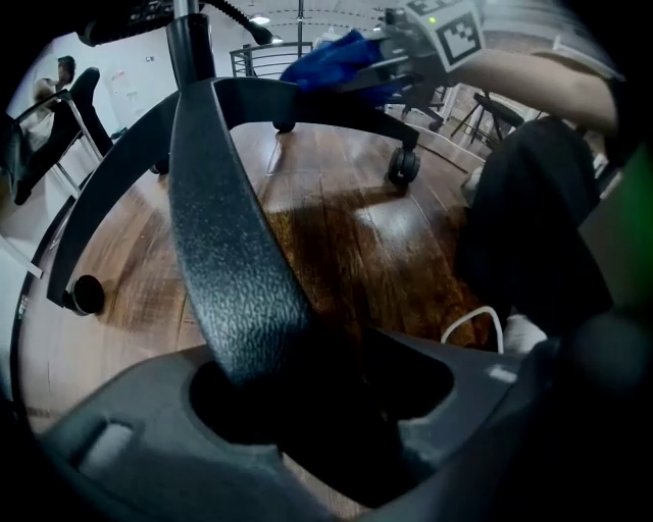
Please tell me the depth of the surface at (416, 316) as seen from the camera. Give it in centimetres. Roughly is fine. It's about 15 cm away.
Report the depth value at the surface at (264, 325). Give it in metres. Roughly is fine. Around 0.07 m.
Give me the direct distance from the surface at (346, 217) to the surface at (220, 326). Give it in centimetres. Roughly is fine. Straight line: 19 cm.
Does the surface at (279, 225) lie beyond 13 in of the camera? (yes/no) No
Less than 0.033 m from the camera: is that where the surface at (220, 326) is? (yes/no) No
